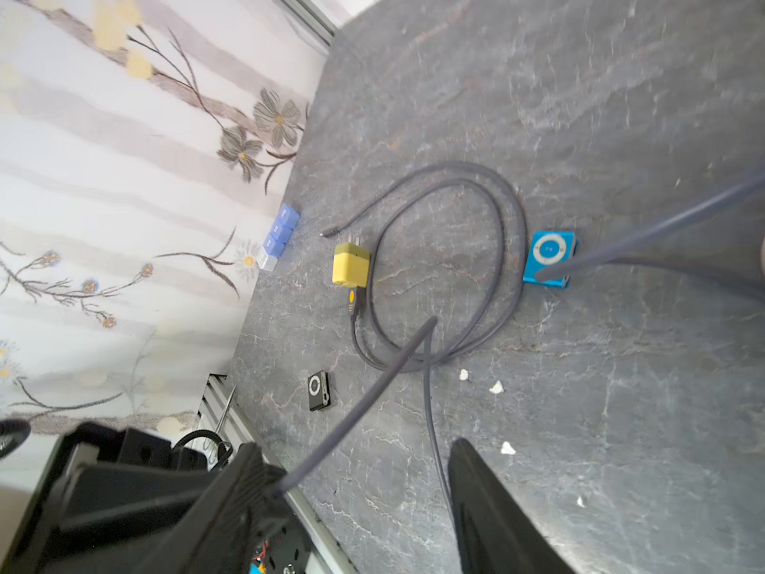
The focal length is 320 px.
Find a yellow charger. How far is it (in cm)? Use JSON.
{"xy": [350, 256], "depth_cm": 39.3}
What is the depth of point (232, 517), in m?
0.096
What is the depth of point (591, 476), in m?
0.207
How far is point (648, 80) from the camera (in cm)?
23.8
